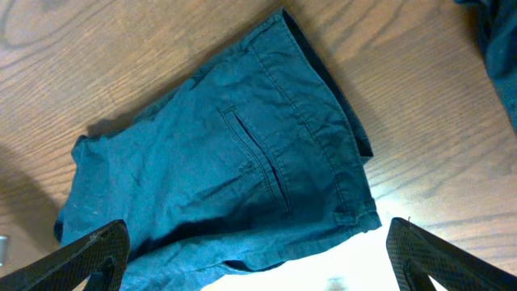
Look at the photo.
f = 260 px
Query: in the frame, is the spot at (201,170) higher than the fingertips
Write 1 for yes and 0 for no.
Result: 1.
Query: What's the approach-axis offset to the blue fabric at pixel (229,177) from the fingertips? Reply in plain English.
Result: The gripper's remaining advance to be level with the blue fabric at pixel (229,177) is 21.6 centimetres.
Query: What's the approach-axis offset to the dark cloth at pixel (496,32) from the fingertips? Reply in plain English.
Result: The gripper's remaining advance to be level with the dark cloth at pixel (496,32) is 14.5 centimetres.
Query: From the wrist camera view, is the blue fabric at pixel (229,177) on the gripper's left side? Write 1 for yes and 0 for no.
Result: 1
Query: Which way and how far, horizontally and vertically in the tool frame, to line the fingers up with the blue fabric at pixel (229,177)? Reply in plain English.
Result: The in-plane displacement from the gripper axis to the blue fabric at pixel (229,177) amounts to 3.6 centimetres left and 10.7 centimetres down.
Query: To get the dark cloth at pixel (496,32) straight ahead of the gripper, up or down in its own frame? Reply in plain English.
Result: In the gripper frame, the vertical direction toward the dark cloth at pixel (496,32) is up.
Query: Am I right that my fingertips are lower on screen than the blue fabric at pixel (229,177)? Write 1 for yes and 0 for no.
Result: 1.
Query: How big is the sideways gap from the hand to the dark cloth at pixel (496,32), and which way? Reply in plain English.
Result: I need to move sideways to line up with the dark cloth at pixel (496,32), and the move is 18.2 centimetres right.
